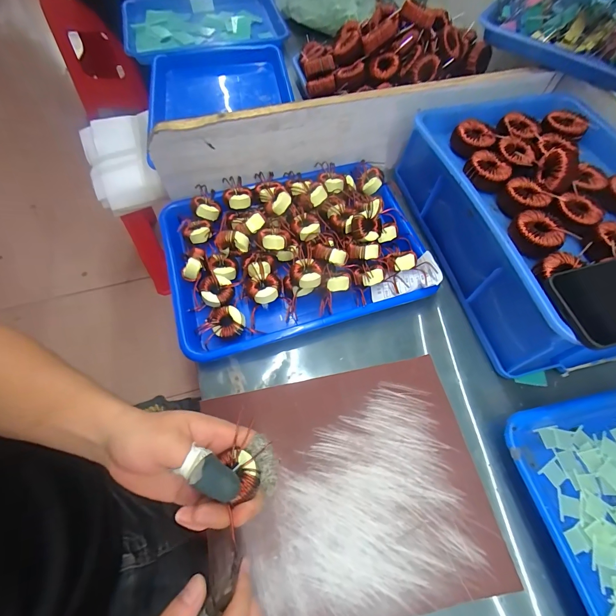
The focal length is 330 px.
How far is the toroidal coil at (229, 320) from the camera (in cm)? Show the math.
Endpoints: (210, 322), (245, 322)
Physical size ~ 4.2 cm
Size in the image = 245 - 210 = 35 px
Distance from the camera = focal length * physical size / size in the image = 330 * 4.2 / 35 = 39.6 cm
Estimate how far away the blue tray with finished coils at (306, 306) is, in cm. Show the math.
Endpoints: (170, 297), (412, 226)
Physical size ~ 34.4 cm
Size in the image = sqrt((412 - 170)**2 + (297 - 226)**2) = 252 px
Distance from the camera = focal length * physical size / size in the image = 330 * 34.4 / 252 = 45.0 cm
